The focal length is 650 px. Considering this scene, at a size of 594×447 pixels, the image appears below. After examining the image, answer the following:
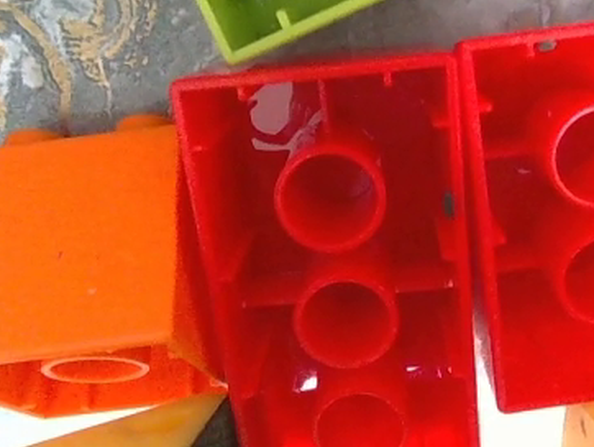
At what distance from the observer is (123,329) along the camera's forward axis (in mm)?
76

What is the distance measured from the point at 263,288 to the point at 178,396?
2.4 centimetres

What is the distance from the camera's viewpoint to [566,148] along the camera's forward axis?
0.081 m

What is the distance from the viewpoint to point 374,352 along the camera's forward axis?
0.082 metres

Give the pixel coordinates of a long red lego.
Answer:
(338, 288)

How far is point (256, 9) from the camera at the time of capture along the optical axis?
0.086m

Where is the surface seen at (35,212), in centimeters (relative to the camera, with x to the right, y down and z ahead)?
(-3.2, -0.1, 8.5)

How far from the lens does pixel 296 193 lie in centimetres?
8.1

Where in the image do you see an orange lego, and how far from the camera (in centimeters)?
(43, 270), 8.1 centimeters

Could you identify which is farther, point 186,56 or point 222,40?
point 186,56

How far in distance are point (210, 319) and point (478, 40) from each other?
49 mm

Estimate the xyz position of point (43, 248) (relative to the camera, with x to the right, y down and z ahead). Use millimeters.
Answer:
(-30, 3, 82)

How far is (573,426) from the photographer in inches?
3.31

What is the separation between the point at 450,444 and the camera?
0.090 metres

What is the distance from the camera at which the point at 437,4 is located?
87mm

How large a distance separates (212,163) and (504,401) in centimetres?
4.7

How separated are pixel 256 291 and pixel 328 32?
38mm
